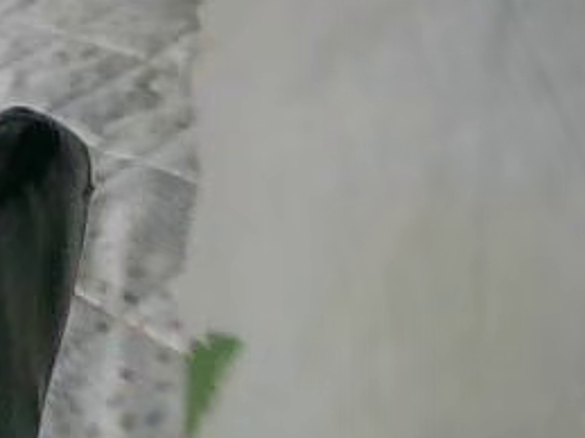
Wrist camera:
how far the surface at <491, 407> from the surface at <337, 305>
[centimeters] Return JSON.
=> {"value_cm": 5.5}
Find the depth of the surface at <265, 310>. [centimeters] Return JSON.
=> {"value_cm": 26.7}
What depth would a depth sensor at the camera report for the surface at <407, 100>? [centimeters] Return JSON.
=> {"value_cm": 27.1}
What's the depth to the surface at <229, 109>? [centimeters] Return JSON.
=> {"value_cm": 35.9}
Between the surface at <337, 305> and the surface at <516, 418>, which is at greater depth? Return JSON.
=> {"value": "surface at <337, 305>"}
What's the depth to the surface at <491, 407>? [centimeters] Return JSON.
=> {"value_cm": 20.2}
